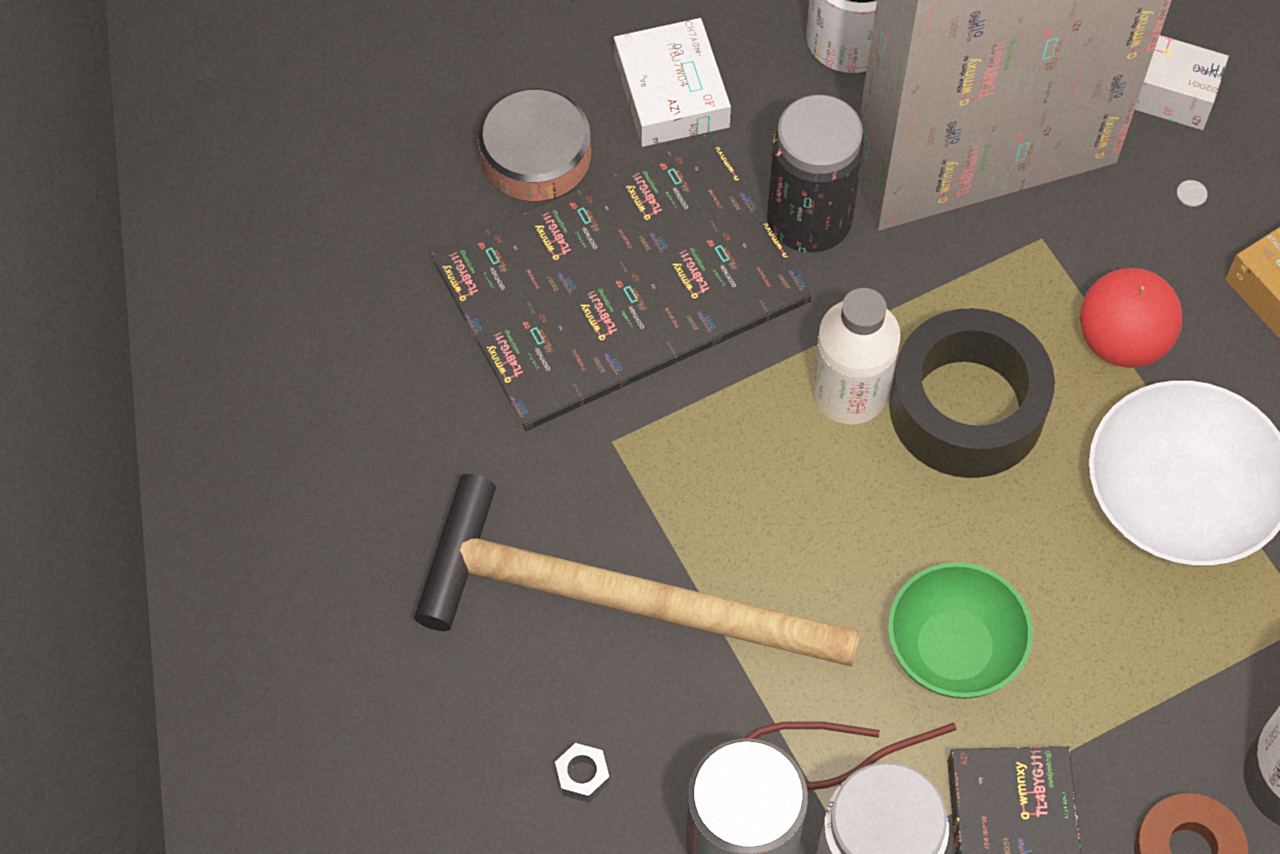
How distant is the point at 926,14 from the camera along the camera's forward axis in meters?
1.462

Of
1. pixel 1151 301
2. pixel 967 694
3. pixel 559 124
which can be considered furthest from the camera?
pixel 559 124

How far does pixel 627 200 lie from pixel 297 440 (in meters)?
0.309

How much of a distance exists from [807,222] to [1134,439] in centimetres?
28.3

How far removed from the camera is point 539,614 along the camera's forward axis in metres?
1.561

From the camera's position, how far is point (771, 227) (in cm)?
168.8

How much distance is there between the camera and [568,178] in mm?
1695

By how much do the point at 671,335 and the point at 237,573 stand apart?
0.357 meters

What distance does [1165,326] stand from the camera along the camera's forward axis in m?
1.596

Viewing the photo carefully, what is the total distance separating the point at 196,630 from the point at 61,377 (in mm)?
261

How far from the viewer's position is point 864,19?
1695 millimetres

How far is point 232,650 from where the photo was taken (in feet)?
5.085

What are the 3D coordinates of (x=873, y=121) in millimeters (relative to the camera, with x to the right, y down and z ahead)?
(169, -221, 1626)

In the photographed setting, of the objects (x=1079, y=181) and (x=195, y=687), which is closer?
(x=195, y=687)

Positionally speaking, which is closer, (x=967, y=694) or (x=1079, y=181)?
(x=967, y=694)

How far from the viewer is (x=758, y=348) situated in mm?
1654

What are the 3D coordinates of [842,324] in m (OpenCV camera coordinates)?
(0.139, -0.070, 1.540)
